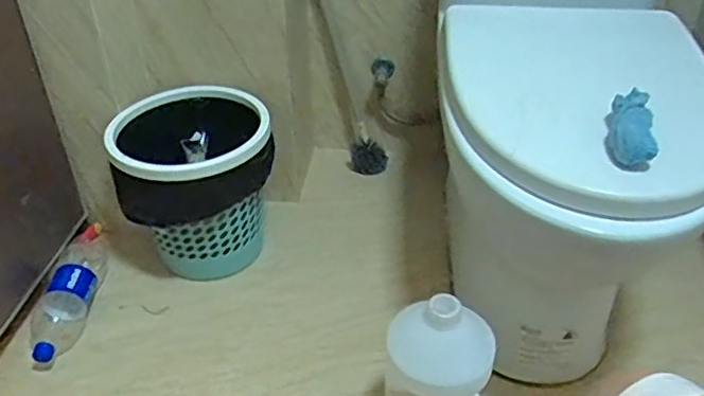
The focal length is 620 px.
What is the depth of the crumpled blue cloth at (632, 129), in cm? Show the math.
Opposite edges: (631, 89), (645, 170)
True size ≈ 9.2 cm
Size in the image = √((645 - 631)² + (170 - 89)²) = 82 px
Depth = focal length × true size / size in the image = 620 × 9.2 / 82 = 69.6 cm
